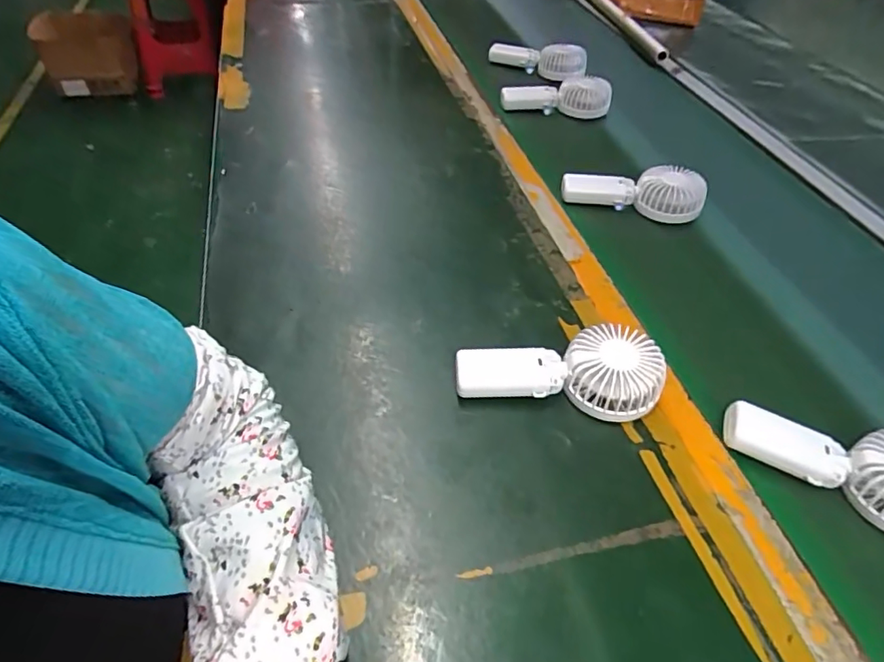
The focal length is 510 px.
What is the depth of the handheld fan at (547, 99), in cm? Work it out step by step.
Endpoints: (500, 97), (612, 97)
Real size ~ 19.6 cm
Apparent size = 612 - 500 = 112 px
Depth = focal length * real size / apparent size = 510 * 19.6 / 112 = 89.2 cm
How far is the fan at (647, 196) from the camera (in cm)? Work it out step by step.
Endpoints: (561, 194), (707, 194)
Real size ~ 19.9 cm
Apparent size = 707 - 561 = 146 px
Depth = focal length * real size / apparent size = 510 * 19.9 / 146 = 69.5 cm
